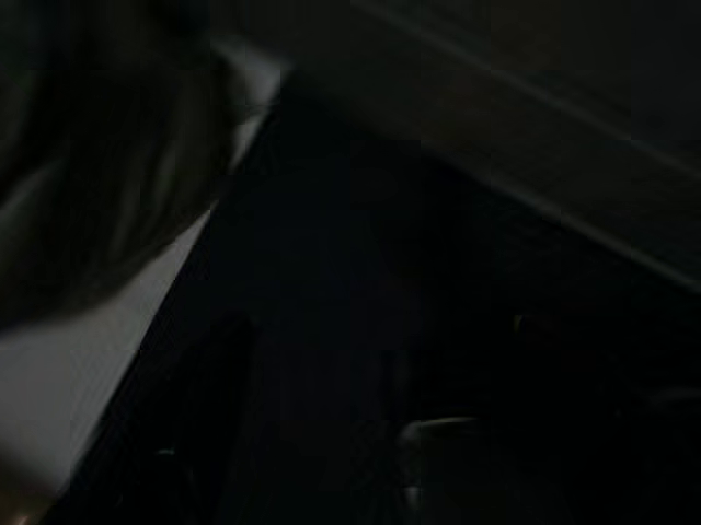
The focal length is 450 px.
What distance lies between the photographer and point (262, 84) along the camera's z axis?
1.705 feet
